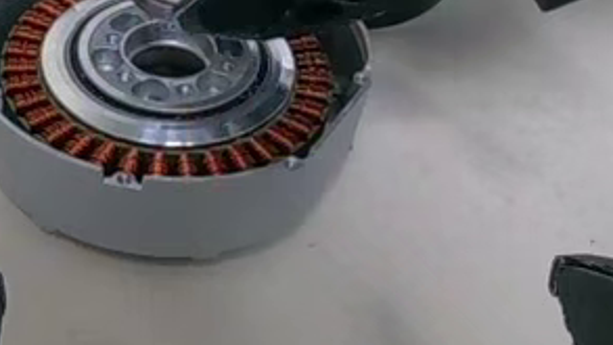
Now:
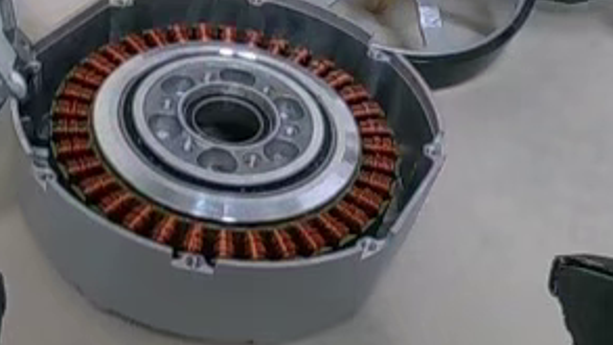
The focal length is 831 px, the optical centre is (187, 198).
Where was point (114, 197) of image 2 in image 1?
[57, 126]
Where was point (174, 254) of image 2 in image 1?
[106, 172]
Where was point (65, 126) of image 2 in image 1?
[15, 64]
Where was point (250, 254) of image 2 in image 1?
[181, 172]
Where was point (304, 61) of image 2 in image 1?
hidden
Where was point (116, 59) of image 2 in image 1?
[66, 2]
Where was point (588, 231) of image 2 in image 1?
[525, 156]
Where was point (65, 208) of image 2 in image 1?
[10, 136]
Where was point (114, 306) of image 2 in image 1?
[61, 228]
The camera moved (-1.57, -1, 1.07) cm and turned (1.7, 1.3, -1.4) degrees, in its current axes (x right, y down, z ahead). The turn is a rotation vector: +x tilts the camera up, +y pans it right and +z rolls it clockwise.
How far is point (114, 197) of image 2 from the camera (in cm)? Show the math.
Same point in image 1: (57, 126)
Lens distortion: small
Corrected for the turn = (57, 126) rotated by (-1.7, -1.3, 1.4) degrees = (39, 147)
Shift in x = 39 − 114 = -75 px
Pixels from centre = 39 − 187 = -148 px
Depth = (focal length × move right − pixels from centre × move ahead) / shift = (831 × (-1.57) − (-148) × 1.07) / (-75) = (-1304.67 − (-158.36)) / (-75) = -1146.31 / (-75) = 15.3 cm
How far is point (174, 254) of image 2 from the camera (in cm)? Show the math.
Same point in image 1: (106, 172)
Lens distortion: small
Corrected for the turn = (106, 172) rotated by (-1.7, -1.3, 1.4) degrees = (87, 194)
Shift in x = 87 − 174 = -87 px
Pixels from centre = 87 − 187 = -100 px
Depth = (focal length × move right − pixels from centre × move ahead) / shift = (831 × (-1.57) − (-100) × 1.07) / (-87) = (-1304.67 − (-107)) / (-87) = -1197.67 / (-87) = 13.8 cm
